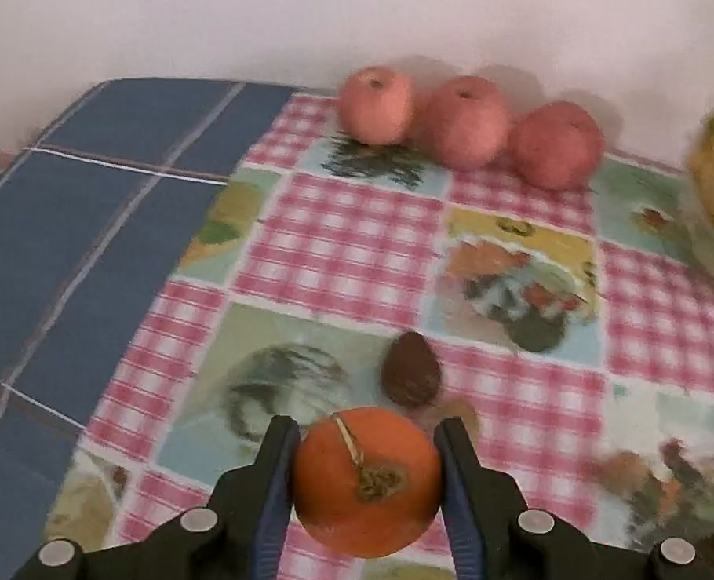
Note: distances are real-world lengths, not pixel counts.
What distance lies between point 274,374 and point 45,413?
5.94 inches

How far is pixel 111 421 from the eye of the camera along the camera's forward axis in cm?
24.9

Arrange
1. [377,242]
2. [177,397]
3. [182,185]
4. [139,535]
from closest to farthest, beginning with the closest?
[139,535] → [177,397] → [377,242] → [182,185]

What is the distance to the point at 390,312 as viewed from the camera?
0.294 m

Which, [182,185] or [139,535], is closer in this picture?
[139,535]

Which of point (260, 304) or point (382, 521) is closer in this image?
point (382, 521)

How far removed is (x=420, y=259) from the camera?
31.8 centimetres

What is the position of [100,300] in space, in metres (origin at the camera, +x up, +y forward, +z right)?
(-0.007, 0.302, -0.179)

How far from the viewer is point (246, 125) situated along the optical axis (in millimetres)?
425

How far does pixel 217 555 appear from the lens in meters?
0.071

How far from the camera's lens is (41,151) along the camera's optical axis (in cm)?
42.2

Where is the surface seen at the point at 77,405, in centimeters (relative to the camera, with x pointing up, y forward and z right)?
(-6.9, 25.3, -17.1)

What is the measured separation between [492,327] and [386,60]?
0.287 metres

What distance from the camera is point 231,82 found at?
18.89 inches

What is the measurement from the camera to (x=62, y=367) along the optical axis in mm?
269

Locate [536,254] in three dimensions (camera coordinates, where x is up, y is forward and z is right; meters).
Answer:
(0.025, 0.323, 0.126)

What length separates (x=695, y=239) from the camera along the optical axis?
0.298 metres

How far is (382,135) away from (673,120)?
0.933 ft

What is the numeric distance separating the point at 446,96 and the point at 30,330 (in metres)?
0.357

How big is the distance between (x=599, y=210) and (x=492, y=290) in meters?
0.144

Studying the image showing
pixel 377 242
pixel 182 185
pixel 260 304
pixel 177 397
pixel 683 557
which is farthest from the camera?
pixel 182 185

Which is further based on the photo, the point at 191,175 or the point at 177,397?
the point at 191,175

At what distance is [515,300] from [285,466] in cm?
23.2
